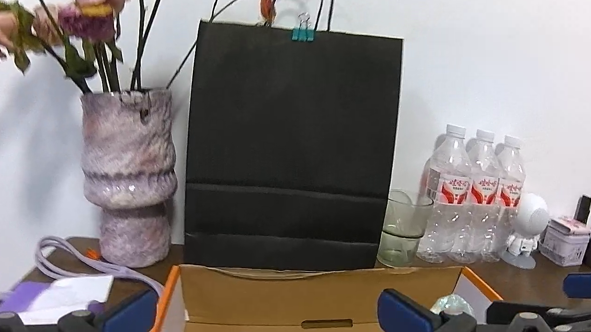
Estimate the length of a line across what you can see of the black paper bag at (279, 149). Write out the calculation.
True size ≈ 25.0 cm
Edges: (188, 142), (392, 158)
Size in the image = √((392 − 188)² + (158 − 142)²) = 205 px
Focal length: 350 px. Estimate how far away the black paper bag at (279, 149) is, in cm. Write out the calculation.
Depth = focal length × true size / size in the image = 350 × 25.0 / 205 = 42.7 cm
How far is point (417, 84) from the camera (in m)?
0.491
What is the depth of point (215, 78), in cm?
39.0
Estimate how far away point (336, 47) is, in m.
0.384
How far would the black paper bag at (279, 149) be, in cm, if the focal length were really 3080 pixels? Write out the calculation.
Depth = focal length × true size / size in the image = 3080 × 25.0 / 205 = 375.6 cm
